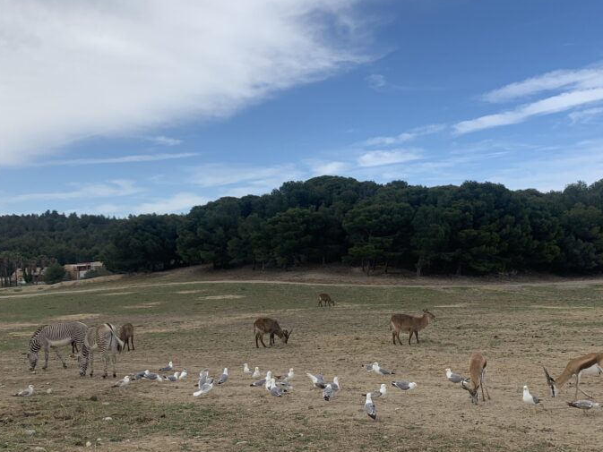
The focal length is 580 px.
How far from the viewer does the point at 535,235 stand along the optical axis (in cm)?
6737

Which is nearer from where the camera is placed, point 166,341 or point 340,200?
point 166,341

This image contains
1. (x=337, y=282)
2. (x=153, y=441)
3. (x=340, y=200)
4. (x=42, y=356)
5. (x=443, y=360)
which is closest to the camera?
(x=153, y=441)

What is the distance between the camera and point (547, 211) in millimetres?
69927

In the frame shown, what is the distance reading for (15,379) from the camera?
54.1ft

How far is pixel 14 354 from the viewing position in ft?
72.1

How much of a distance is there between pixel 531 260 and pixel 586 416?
60983mm

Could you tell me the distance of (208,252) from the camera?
73582 mm

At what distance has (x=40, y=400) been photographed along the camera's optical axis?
44.3 feet

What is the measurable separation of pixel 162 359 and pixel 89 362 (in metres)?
2.70

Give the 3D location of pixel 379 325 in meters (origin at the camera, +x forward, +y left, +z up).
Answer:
(28.54, -3.82, -4.84)

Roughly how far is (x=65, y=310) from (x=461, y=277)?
41.7 meters

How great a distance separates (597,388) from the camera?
43.9ft

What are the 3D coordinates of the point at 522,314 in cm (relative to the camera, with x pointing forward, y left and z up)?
(3050, -1162, -463)

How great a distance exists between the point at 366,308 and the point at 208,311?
1034 cm

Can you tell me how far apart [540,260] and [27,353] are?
60.0 meters

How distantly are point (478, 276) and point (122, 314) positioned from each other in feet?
136

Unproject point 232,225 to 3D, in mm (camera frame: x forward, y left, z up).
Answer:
(77789, 9270, 160)

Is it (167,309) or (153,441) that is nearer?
(153,441)

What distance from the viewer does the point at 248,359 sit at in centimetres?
1960

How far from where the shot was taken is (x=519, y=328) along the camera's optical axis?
24442mm

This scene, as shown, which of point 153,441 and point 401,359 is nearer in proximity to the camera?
point 153,441

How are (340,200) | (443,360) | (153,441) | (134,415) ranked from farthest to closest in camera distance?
1. (340,200)
2. (443,360)
3. (134,415)
4. (153,441)
